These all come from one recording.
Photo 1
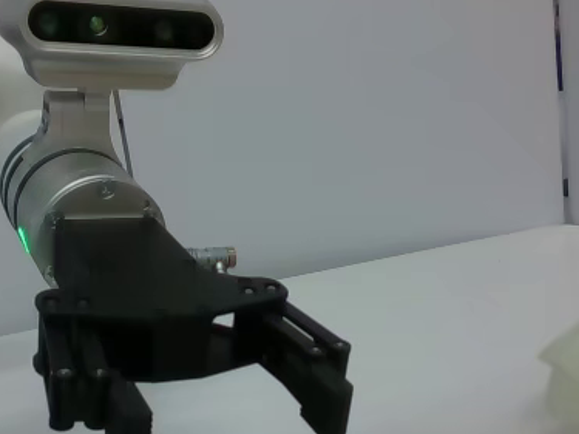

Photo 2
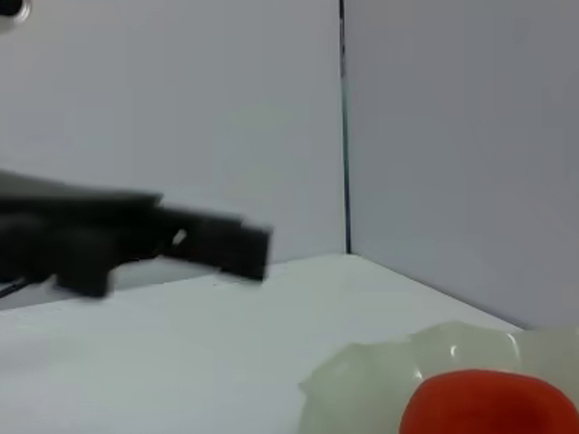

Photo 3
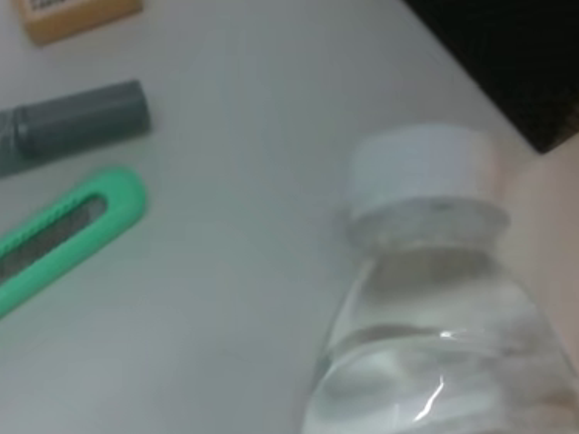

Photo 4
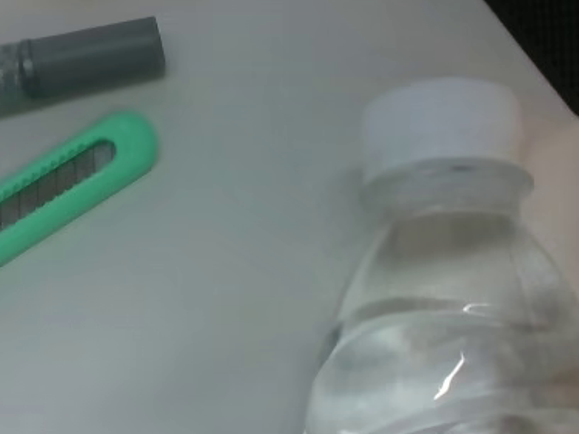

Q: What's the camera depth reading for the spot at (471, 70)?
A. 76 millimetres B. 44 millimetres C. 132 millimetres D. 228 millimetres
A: D. 228 millimetres
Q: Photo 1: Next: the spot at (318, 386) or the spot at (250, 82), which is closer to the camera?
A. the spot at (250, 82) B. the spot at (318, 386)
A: B. the spot at (318, 386)
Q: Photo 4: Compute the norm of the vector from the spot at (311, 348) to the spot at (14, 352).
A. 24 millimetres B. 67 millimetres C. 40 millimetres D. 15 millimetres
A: B. 67 millimetres
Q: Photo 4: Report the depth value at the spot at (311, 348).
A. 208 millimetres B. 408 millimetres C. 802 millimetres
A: A. 208 millimetres
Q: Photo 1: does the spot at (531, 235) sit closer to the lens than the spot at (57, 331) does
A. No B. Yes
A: A. No
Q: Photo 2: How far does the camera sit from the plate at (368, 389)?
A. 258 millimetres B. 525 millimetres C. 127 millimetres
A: B. 525 millimetres
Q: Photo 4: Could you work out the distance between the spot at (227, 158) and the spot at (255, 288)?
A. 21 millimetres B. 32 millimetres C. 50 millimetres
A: B. 32 millimetres
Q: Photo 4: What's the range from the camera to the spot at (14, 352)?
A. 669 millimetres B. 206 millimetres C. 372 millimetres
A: B. 206 millimetres
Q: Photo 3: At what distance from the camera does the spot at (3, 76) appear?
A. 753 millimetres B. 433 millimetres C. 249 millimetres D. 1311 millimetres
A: C. 249 millimetres
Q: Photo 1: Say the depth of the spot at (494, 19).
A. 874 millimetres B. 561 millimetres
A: A. 874 millimetres
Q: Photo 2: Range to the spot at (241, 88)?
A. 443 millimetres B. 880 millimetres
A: B. 880 millimetres
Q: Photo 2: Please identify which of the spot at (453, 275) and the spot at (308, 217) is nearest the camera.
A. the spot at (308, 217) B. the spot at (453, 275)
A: B. the spot at (453, 275)
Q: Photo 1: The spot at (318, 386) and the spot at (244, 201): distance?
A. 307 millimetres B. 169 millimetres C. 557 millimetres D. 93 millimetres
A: C. 557 millimetres
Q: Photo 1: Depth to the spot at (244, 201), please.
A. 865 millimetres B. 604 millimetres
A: A. 865 millimetres
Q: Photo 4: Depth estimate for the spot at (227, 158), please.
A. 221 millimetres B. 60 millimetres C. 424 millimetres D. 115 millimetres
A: A. 221 millimetres
